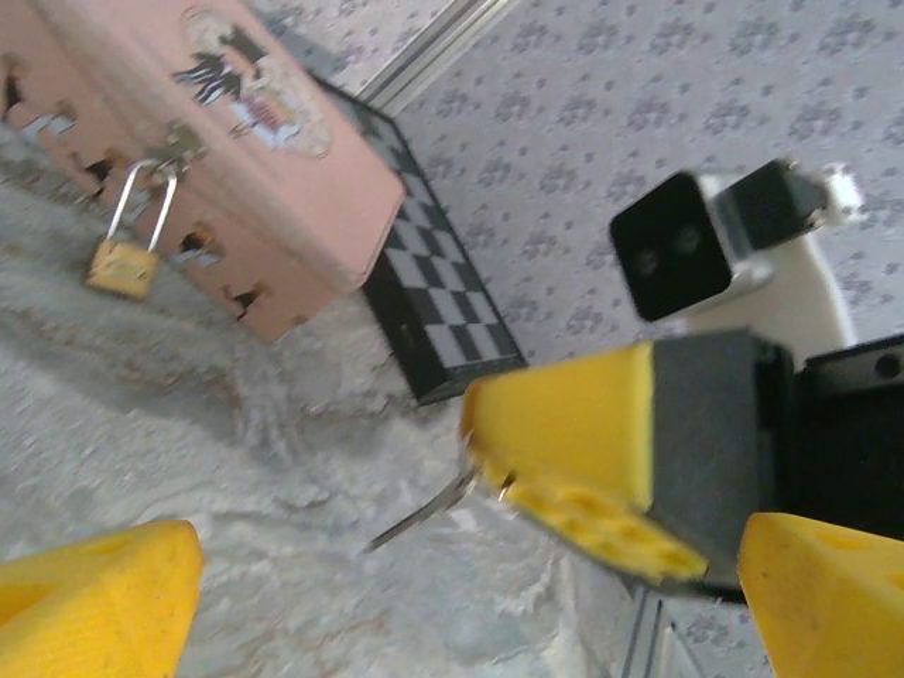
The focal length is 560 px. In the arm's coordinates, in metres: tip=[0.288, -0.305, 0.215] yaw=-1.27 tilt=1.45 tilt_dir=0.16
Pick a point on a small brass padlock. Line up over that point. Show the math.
Small brass padlock: at (123, 269)
Where the gripper would land: below the image
Error right in the image: about -0.072 m
Error up in the image: about 0.200 m
Image right, in the arm's axes = (cos(yaw), sin(yaw)) = (cos(-1.27), sin(-1.27)) = (0.296, -0.955)
Image up, in the arm's axes = (-sin(yaw), cos(yaw)) = (0.955, 0.296)
Move = error right * image right + error up * image up = -0.072 * (0.296, -0.955) + 0.200 * (0.955, 0.296) = (0.170, 0.128) m
New position = tip + move = (0.288, -0.305) + (0.170, 0.128) = (0.458, -0.177) m
Length of the move = sqrt(0.170^2 + 0.128^2) = 0.213 m
Lined up before moving (within 0.02 m)? 0.213 >= 0.02, so no
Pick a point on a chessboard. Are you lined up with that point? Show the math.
Chessboard: at (441, 321)
Where the gripper would land: below the image
Error right in the image: about 0.141 m
Error up in the image: about 0.366 m
Image right, in the arm's axes = (cos(yaw), sin(yaw)) = (cos(-1.27), sin(-1.27)) = (0.296, -0.955)
Image up, in the arm's axes = (-sin(yaw), cos(yaw)) = (0.955, 0.296)
Move = error right * image right + error up * image up = 0.141 * (0.296, -0.955) + 0.366 * (0.955, 0.296) = (0.391, -0.026) m
New position = tip + move = (0.288, -0.305) + (0.391, -0.026) = (0.679, -0.331) m
Length of the move = sqrt(0.391^2 + (-0.026)^2) = 0.392 m
Lined up (within 0.02 m)? 0.392 >= 0.02, so no
